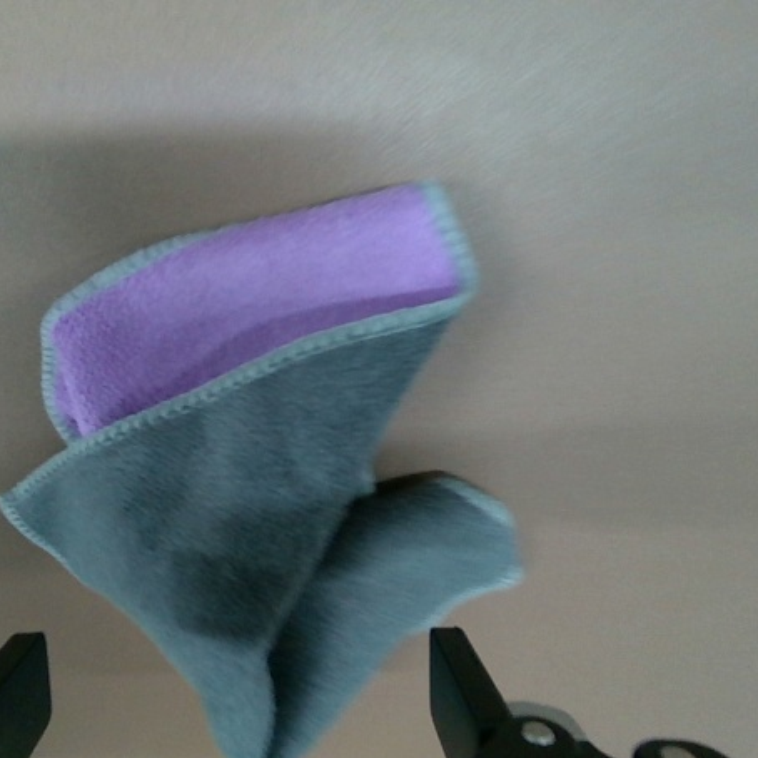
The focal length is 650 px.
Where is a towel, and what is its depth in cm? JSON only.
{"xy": [231, 368], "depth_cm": 20.2}
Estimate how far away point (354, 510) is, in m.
0.22
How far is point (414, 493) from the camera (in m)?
0.22
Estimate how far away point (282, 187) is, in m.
0.19
